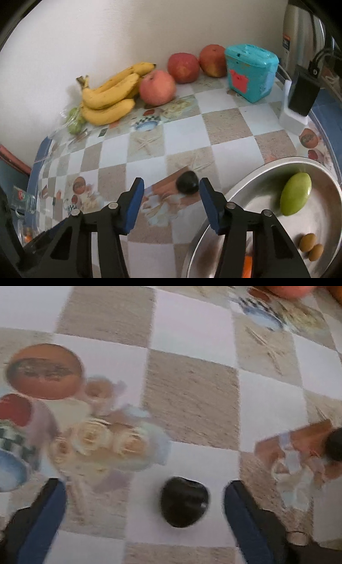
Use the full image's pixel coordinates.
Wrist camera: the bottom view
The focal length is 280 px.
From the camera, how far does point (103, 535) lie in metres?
0.137

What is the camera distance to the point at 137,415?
0.166m

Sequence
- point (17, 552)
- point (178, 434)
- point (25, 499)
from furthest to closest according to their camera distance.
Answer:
point (178, 434)
point (25, 499)
point (17, 552)

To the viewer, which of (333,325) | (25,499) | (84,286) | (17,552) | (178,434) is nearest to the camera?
(17,552)

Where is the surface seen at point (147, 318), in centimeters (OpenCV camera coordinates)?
(-1.7, -7.9, 19.3)

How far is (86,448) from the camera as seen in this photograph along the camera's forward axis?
0.496 ft

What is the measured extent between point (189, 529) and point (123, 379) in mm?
100

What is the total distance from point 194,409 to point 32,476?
4.22 inches

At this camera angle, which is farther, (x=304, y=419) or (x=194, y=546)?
(x=304, y=419)

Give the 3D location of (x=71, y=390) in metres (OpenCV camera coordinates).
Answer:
(-0.060, -0.021, 0.160)

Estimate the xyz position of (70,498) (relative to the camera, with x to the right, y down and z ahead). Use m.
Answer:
(-0.054, 0.041, 0.139)

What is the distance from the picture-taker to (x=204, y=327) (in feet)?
0.671

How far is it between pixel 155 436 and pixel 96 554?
0.076 metres

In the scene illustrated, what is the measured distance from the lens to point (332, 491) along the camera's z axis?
0.188 meters

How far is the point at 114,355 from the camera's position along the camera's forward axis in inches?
6.91

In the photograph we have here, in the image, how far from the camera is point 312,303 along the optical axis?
27.9cm

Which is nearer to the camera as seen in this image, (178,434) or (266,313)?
(178,434)

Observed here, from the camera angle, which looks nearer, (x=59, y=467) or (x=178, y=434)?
(x=59, y=467)

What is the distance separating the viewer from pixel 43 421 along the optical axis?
14.9cm

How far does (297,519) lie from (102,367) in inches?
6.66

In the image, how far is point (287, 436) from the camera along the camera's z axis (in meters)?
0.192

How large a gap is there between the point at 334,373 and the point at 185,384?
6.46 inches

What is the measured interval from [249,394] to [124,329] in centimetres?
10.1
